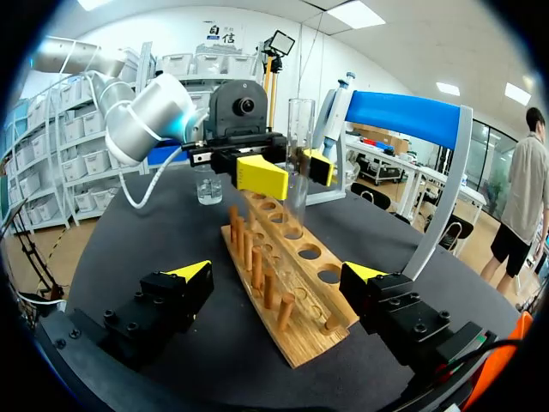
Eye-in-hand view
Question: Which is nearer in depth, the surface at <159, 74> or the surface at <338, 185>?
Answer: Closer: the surface at <338, 185>

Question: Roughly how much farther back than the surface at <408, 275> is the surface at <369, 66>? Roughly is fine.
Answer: by 248 centimetres

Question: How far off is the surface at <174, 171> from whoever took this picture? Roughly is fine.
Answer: I'd say 59 centimetres.

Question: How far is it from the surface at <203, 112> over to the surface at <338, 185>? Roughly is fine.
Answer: 37 centimetres or so.

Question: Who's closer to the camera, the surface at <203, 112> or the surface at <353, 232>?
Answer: The surface at <203, 112> is the nearer one.

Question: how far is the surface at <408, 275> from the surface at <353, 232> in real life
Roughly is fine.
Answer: They're about 16 centimetres apart.

